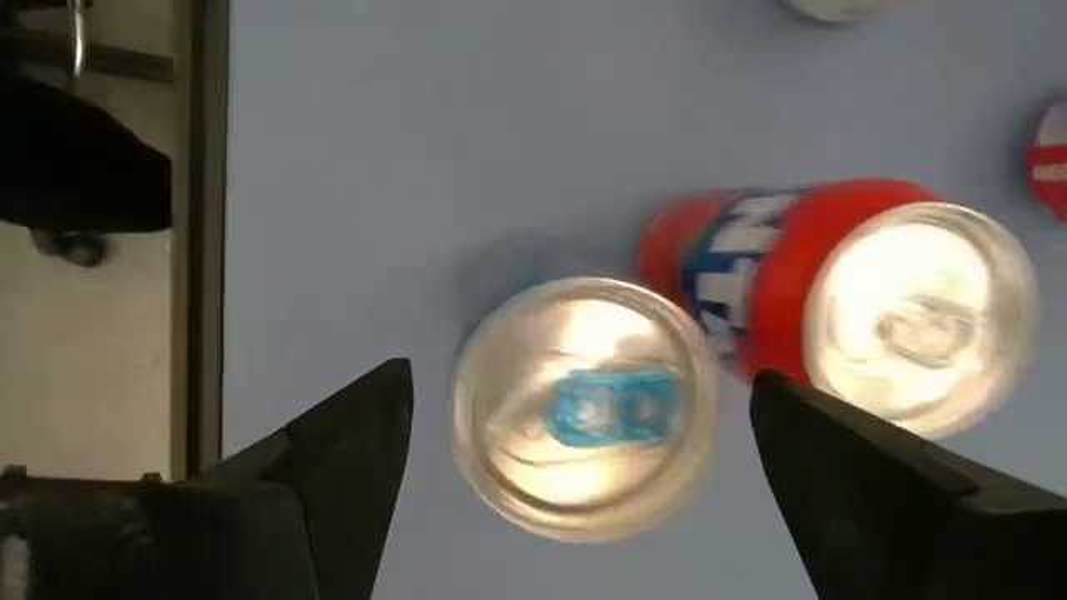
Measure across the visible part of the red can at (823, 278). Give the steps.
Actual size ≈ 11.8 cm
Opposite edges: (651, 223), (1031, 345)
Size in pixels = √((1031 - 651)² + (345 - 223)²) = 399 px
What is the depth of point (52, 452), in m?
0.937
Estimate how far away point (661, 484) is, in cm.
10.4
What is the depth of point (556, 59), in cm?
21.1
